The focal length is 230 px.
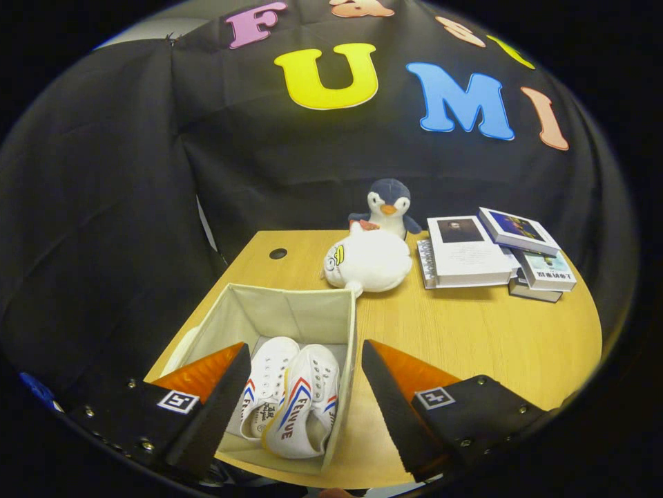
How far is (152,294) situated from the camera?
0.648 m

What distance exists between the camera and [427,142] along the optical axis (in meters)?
0.597

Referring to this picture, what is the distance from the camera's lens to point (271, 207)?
853 millimetres

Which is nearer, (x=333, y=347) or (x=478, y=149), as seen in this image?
(x=333, y=347)

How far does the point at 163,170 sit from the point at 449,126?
3.363ft

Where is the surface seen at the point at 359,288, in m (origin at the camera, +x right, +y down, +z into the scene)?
(0.059, 0.094, 0.461)

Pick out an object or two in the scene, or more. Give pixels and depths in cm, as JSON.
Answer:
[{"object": "navy-and-white penguin", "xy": [388, 205], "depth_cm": 51.2}, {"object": "table", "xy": [478, 338], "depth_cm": 34.3}, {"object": "cream fabric storage box", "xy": [299, 315], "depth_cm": 33.5}, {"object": "white plush toy", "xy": [368, 261], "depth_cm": 45.5}]

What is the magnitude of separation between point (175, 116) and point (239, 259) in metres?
0.764

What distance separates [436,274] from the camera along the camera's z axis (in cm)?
42.9

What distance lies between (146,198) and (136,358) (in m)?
0.711

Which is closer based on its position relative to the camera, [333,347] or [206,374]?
[206,374]

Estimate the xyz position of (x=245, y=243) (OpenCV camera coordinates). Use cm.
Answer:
(-39.7, -3.4, 99.8)

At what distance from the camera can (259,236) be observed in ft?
2.756

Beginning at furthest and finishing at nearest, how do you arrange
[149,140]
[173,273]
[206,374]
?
[173,273] → [149,140] → [206,374]

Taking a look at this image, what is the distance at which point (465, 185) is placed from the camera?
648 millimetres

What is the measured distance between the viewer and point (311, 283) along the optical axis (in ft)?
1.878

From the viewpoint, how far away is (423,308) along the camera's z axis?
17.23 inches

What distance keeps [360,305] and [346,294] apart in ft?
0.658
